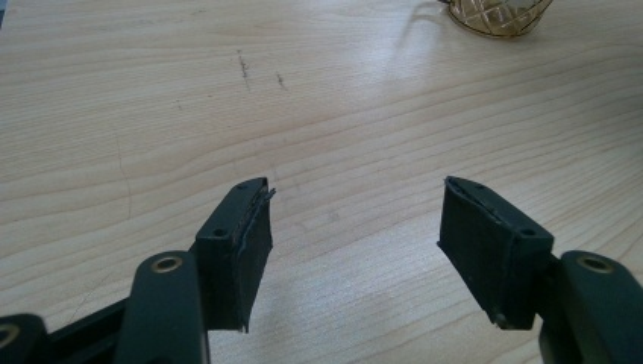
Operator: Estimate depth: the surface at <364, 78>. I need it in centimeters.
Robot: approximately 21.4 cm
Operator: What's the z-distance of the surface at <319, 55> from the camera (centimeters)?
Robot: approximately 22.4 cm
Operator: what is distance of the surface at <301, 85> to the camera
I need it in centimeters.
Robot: approximately 20.7 cm
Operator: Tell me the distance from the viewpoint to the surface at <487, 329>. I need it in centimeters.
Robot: approximately 13.3 cm
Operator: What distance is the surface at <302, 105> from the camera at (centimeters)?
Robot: approximately 19.8 cm
